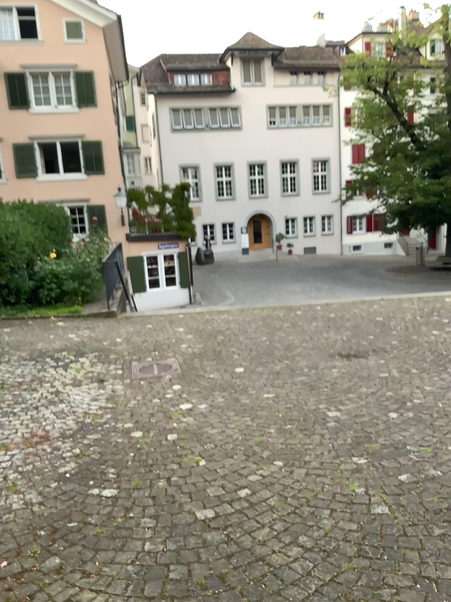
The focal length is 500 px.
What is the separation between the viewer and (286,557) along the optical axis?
2.42m

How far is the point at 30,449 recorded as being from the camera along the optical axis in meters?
3.83

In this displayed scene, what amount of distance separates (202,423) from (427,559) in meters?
2.22

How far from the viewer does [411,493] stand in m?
2.90

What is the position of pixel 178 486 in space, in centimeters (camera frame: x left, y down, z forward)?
(30, 117, 316)

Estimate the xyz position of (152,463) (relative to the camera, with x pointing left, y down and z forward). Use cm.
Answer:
(51, 114, 352)

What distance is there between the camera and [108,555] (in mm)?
2510

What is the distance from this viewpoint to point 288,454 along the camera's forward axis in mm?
3523

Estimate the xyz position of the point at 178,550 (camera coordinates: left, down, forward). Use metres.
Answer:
(0.24, 1.25, 2.52)

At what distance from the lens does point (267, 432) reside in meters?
3.93

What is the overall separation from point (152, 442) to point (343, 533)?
69.8 inches

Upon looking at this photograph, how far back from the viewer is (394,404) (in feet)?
14.3

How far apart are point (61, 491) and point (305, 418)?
1.98m

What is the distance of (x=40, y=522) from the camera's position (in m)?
2.83

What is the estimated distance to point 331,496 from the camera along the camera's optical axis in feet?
9.61
